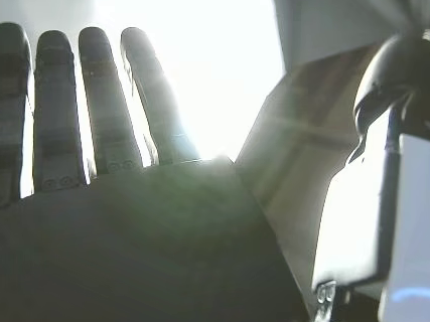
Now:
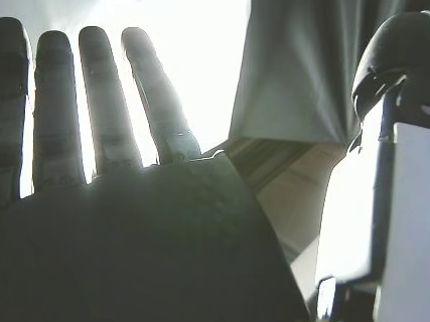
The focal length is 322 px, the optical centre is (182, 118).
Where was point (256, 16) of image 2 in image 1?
out of view
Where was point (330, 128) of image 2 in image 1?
[393, 19]
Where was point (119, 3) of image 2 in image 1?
[116, 1]
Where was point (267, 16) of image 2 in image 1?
out of view
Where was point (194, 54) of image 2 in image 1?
[216, 10]
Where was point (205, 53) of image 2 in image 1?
[228, 3]
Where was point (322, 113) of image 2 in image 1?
[382, 8]
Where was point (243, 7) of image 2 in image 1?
out of view
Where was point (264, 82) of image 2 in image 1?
[302, 0]
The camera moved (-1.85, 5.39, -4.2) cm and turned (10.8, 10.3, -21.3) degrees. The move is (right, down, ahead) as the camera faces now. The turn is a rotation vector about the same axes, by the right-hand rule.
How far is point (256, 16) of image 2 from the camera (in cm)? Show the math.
In image 1: out of view, so can't triangulate
Depth ≈ 62.8 cm
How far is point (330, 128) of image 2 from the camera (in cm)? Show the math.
In image 1: (393, 19)
Lens distortion: too large to triangulate
Depth ≈ 74.3 cm
